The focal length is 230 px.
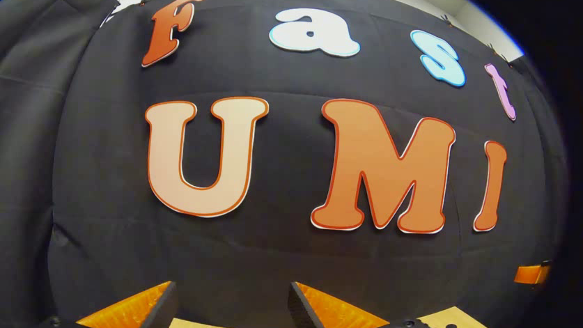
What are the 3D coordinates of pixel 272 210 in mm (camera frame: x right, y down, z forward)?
(-38, 113, 466)

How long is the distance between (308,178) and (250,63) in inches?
13.39

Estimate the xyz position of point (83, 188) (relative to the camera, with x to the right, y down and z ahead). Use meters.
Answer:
(-0.517, 0.052, 0.377)

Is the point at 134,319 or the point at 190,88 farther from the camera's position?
the point at 190,88

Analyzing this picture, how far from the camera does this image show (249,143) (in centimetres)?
47.3

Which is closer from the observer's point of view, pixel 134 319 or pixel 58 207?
pixel 134 319

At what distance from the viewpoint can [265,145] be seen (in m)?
0.474

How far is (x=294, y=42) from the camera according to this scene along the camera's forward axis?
49.5cm

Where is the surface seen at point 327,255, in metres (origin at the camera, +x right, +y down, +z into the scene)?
(0.091, 0.231, 0.466)

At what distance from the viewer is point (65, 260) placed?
303mm

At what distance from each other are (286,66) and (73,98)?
59.4 cm

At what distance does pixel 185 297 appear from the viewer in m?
0.442

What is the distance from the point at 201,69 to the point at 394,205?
0.581 metres

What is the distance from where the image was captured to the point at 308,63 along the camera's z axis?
0.487 m

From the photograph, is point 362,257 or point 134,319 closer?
point 134,319

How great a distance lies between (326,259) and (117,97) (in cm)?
72.7

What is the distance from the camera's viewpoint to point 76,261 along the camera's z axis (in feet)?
1.062

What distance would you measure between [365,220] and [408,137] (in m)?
0.233

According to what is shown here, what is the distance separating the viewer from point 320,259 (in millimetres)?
466

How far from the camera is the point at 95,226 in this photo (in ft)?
1.247

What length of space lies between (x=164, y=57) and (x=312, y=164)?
1.693ft
